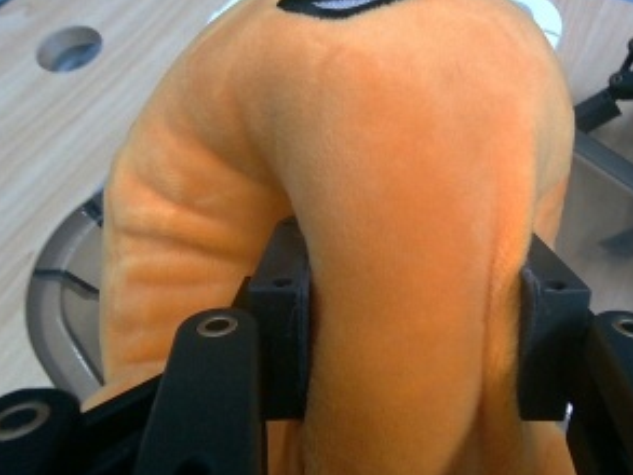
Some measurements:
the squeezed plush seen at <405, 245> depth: 0.08 m
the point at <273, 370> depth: 0.08 m
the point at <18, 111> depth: 0.35 m
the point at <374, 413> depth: 0.08 m
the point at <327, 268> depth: 0.08 m
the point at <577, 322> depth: 0.08 m
